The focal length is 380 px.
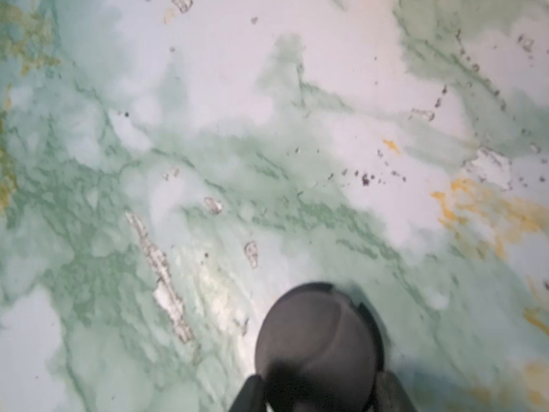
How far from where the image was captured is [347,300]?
97 millimetres

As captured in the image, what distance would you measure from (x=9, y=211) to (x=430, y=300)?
0.486ft

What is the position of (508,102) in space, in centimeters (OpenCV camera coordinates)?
(6.8, -2.8, 10.2)

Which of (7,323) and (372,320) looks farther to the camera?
(7,323)

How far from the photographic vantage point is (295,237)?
114 millimetres

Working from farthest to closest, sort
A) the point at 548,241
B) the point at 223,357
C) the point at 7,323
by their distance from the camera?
the point at 7,323, the point at 223,357, the point at 548,241

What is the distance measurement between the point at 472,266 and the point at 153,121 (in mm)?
112

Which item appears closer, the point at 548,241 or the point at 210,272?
the point at 548,241

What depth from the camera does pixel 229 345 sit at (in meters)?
0.114

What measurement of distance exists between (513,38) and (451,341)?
0.277 ft

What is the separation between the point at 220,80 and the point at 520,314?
11.2cm

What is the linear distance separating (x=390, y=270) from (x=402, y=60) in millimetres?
61

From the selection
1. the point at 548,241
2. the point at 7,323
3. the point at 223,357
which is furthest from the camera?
the point at 7,323

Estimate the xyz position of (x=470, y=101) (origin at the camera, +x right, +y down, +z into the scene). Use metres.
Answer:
(0.059, -0.029, 0.105)

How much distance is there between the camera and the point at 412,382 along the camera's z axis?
0.322 feet

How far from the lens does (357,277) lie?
107 millimetres

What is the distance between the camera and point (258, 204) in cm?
11.9

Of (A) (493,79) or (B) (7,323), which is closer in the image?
(A) (493,79)

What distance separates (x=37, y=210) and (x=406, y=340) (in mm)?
131

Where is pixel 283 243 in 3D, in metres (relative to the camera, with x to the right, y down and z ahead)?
(0.004, 0.010, 0.115)

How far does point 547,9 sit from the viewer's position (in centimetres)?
10.3

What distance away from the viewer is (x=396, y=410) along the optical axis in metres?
0.078

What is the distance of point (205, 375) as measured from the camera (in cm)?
11.5
